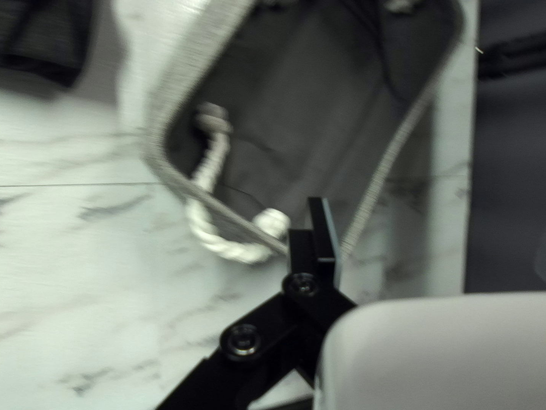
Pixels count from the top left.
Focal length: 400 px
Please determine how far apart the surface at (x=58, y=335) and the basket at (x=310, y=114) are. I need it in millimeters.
351 mm

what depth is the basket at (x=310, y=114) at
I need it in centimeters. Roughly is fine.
47 cm

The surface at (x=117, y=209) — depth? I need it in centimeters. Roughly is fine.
40 cm

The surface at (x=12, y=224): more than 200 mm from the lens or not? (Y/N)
Y

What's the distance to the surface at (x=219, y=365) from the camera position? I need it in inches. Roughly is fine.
4 in

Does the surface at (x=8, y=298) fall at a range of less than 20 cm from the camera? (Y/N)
N

